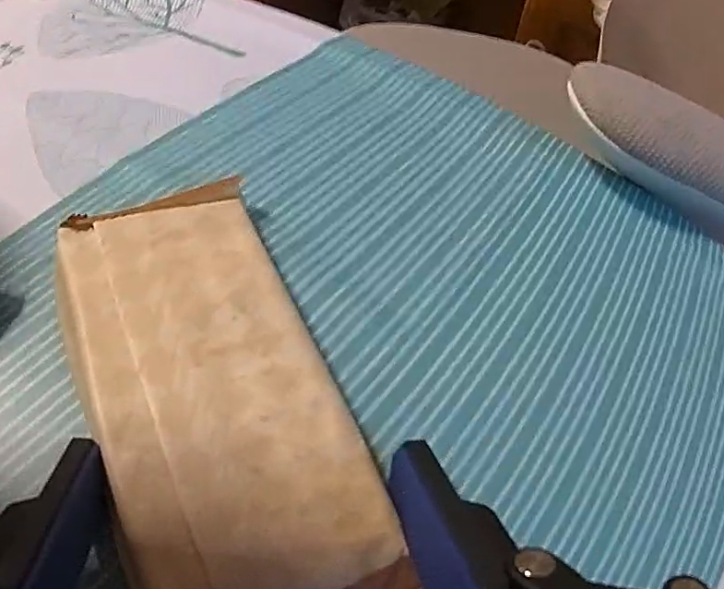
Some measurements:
The distance between the lens and the long cream paper-wrapped bar at (219,416) is 11.6 cm.
The depth of the teal striped cloth at (524,315) is 16.6 cm.
The distance between the lens and the spot at pixel (262,542) is 10.1 cm.
Taking depth into account, the long cream paper-wrapped bar at (219,416) and the teal striped cloth at (524,315) are 9.6 cm apart.
